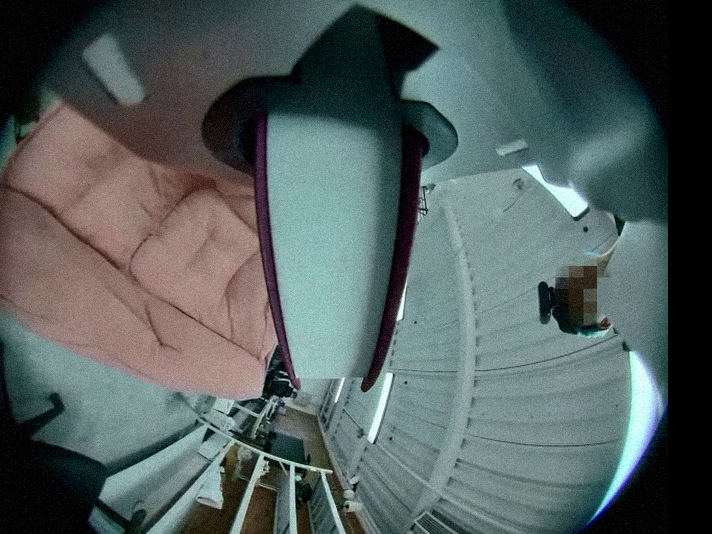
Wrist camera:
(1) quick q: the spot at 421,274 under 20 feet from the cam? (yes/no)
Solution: Yes.
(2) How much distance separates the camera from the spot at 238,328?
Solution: 1.4 feet.
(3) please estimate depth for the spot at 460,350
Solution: 4.8 feet.
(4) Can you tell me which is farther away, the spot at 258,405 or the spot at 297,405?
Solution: The spot at 297,405.
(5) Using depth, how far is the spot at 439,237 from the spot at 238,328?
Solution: 13.2 feet.
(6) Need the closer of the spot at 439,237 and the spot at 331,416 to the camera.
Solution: The spot at 439,237.
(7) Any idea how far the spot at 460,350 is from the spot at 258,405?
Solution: 16.0 feet.
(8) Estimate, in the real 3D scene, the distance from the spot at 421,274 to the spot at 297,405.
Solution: 18.8 feet.
